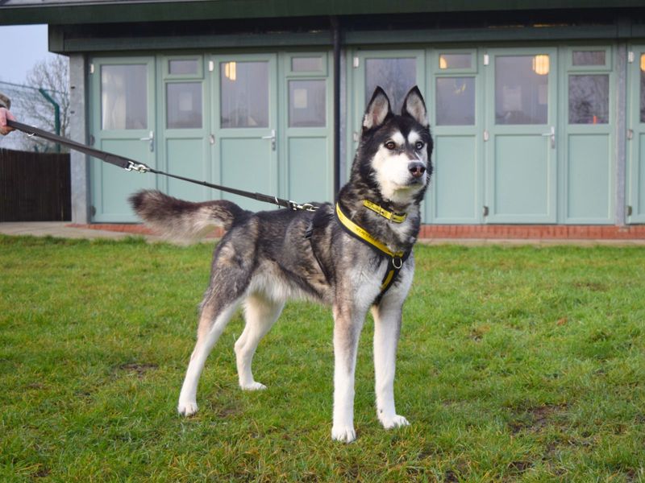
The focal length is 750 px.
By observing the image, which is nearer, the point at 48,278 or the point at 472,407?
the point at 472,407

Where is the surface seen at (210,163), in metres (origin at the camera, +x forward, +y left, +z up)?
(11.76, 1.75, 1.22)

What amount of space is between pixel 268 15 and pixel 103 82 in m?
3.17

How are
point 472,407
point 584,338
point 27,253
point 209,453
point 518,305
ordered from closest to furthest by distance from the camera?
1. point 209,453
2. point 472,407
3. point 584,338
4. point 518,305
5. point 27,253

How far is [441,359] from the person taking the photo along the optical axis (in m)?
4.81

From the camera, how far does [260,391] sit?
4.19m

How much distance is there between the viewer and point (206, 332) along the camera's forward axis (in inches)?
150

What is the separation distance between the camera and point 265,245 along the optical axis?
388cm

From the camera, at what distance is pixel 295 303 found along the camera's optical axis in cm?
636

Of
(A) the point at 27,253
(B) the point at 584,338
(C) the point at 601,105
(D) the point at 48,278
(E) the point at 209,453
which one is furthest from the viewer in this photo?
(C) the point at 601,105

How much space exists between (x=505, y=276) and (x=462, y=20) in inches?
200

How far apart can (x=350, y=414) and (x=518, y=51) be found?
29.1 ft

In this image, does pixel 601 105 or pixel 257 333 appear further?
pixel 601 105

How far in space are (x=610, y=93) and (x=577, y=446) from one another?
8.83 metres

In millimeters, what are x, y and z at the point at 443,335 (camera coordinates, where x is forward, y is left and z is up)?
(5426, -876, -678)

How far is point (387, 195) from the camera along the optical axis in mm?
3562

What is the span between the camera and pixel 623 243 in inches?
381

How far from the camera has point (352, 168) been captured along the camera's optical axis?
3725 millimetres

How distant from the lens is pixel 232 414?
3.81m

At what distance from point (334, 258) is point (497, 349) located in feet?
6.14

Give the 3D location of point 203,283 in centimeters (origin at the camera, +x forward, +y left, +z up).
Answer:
(738, 117, -42)

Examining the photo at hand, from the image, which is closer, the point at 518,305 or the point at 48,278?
the point at 518,305

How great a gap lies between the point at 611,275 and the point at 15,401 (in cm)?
559
